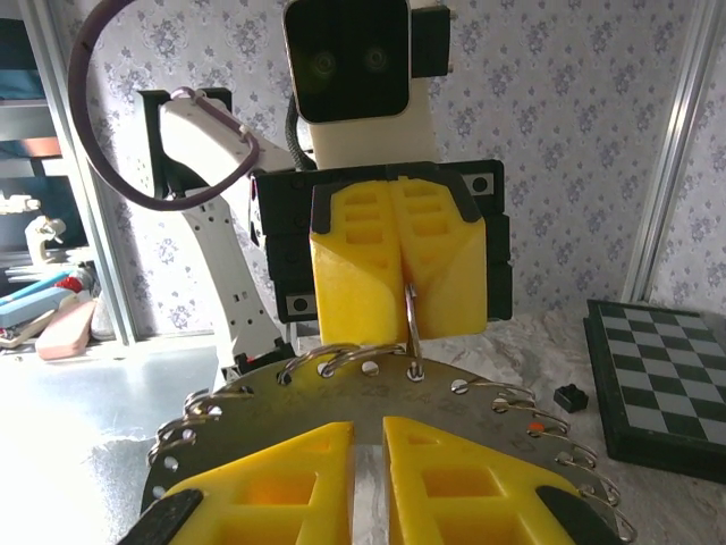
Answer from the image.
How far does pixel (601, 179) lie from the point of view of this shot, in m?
0.840 metres
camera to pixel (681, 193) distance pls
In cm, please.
83.8 centimetres
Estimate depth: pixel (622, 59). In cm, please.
75.6 centimetres
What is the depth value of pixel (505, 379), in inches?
26.6 inches
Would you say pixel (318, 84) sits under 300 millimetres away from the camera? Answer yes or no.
yes
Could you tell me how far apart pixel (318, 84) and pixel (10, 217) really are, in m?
1.204 metres
